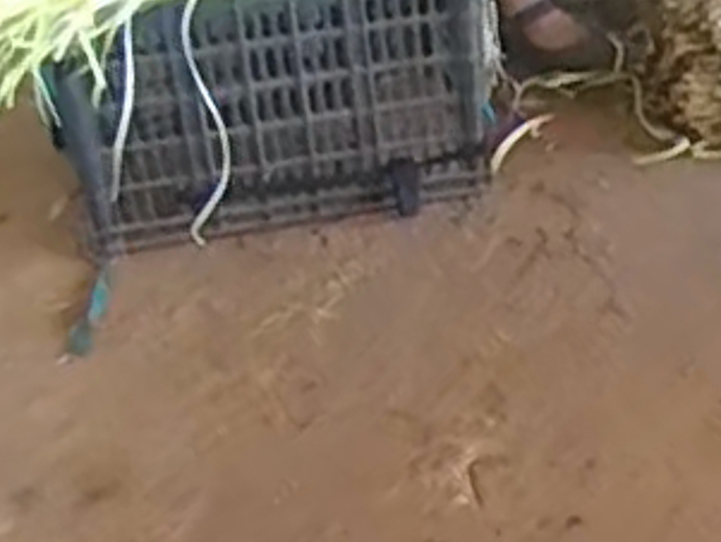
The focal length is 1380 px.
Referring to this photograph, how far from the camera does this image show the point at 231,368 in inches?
56.78

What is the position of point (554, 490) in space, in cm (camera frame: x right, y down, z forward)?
(17.2, 19.4, 120.5)

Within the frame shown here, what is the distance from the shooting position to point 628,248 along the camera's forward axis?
1.588 metres

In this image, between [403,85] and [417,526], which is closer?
[417,526]

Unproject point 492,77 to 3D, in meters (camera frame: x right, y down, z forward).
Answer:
(0.159, -0.231, 1.673)

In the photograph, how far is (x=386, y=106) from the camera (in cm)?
168.0

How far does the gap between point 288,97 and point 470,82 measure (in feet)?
0.726

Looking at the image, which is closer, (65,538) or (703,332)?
(65,538)

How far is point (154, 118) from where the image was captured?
5.530 feet

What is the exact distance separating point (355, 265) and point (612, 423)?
428mm

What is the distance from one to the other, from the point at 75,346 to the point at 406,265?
14.93 inches

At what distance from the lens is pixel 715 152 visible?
175.0 cm

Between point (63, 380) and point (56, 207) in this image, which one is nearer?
point (63, 380)

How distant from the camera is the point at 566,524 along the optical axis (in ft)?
3.827

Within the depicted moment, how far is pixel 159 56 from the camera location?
1647mm

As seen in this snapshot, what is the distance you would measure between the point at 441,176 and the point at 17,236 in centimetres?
60.6

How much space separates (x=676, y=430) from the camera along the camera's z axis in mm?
1262

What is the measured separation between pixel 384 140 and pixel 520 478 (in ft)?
1.915

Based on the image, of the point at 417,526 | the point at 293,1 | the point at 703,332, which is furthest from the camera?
the point at 293,1

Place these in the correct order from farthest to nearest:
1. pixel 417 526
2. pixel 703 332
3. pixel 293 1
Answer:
pixel 293 1
pixel 703 332
pixel 417 526

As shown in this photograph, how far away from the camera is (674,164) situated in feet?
5.744

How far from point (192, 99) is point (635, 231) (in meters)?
0.543

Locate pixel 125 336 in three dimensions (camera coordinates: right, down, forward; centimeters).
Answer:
(-25.8, 7.3, 152.0)
